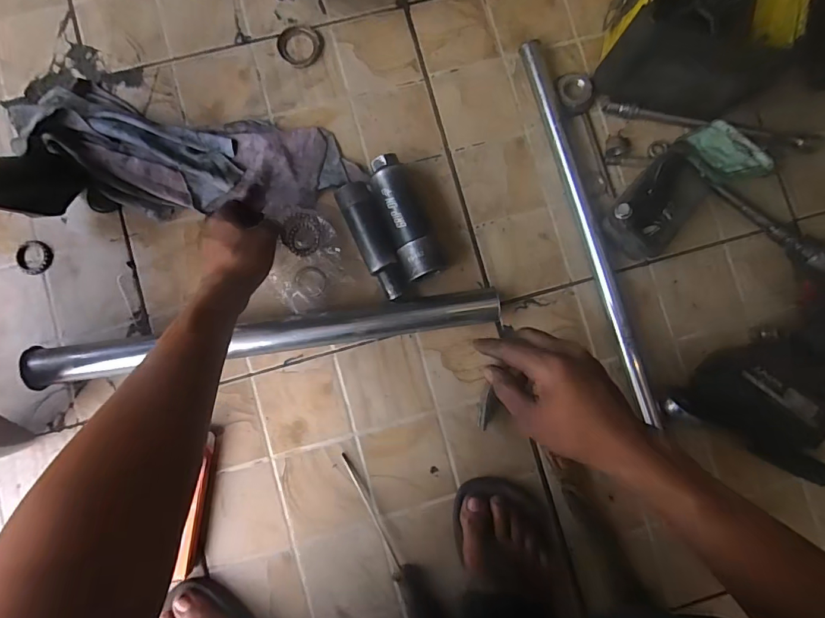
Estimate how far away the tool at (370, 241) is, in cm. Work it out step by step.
Edge pixels: (347, 182), (400, 297)
Actual size across the line of sight ≈ 14.9 cm
Size in the image = √((400 - 347)² + (297 - 182)²) = 127 px
Focal length ≈ 450 px
Depth = focal length · actual size / size in the image = 450 · 14.9 / 127 = 52.8 cm
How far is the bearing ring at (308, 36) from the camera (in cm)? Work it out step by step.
Edge pixels: (276, 46), (324, 46)
Actual size across the line of sight ≈ 6.0 cm
Size in the image = 324 - 276 = 48 px
Depth = focal length · actual size / size in the image = 450 · 6.0 / 48 = 56.2 cm
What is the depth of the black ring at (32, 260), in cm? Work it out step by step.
Edge pixels: (15, 257), (54, 257)
Actual size across the line of sight ≈ 4.6 cm
Size in the image = 54 - 15 = 39 px
Depth = focal length · actual size / size in the image = 450 · 4.6 / 39 = 53.1 cm
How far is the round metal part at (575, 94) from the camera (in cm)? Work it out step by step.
Edge pixels: (575, 73), (575, 116)
Actual size across the line of sight ≈ 5.3 cm
Size in the image = 116 - 73 = 43 px
Depth = focal length · actual size / size in the image = 450 · 5.3 / 43 = 55.5 cm
